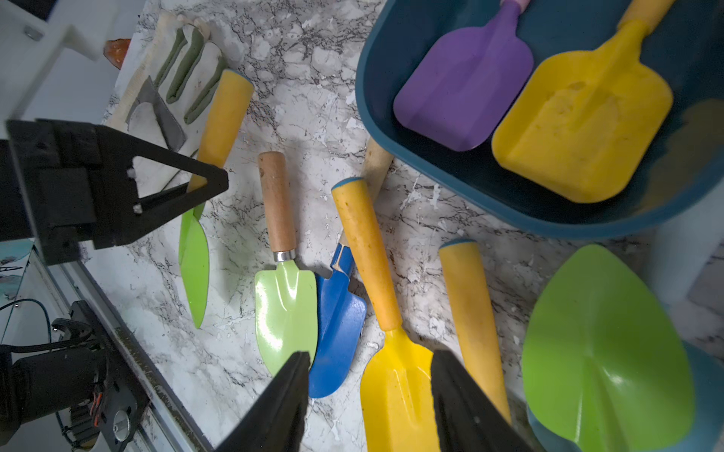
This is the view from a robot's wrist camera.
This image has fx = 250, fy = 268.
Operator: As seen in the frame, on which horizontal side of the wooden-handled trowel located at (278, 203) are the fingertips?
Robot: right
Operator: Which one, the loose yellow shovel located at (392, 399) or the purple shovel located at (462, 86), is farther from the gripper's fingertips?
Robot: purple shovel
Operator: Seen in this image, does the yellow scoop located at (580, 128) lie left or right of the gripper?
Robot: right
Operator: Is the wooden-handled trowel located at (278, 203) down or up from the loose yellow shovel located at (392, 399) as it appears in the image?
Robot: up
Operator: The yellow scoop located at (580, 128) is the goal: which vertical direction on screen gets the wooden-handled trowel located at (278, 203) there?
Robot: up
